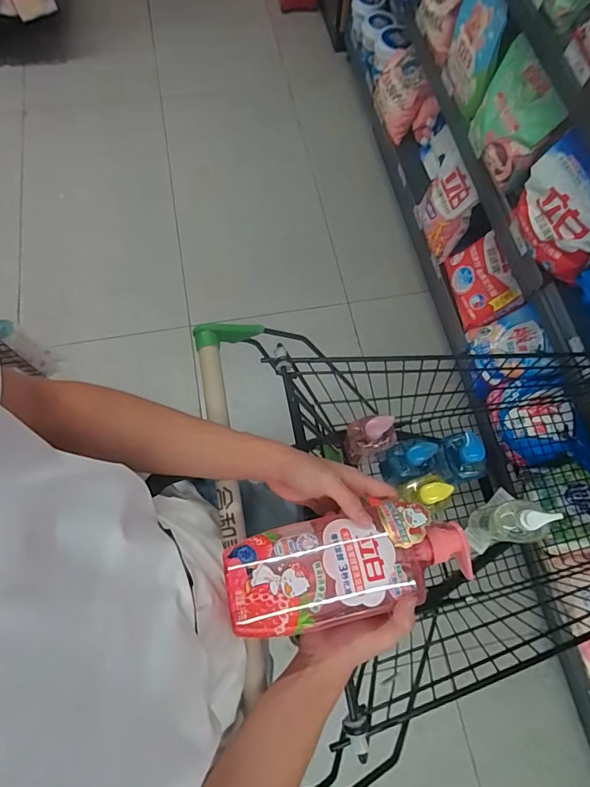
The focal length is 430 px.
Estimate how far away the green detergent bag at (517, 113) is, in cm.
121.2
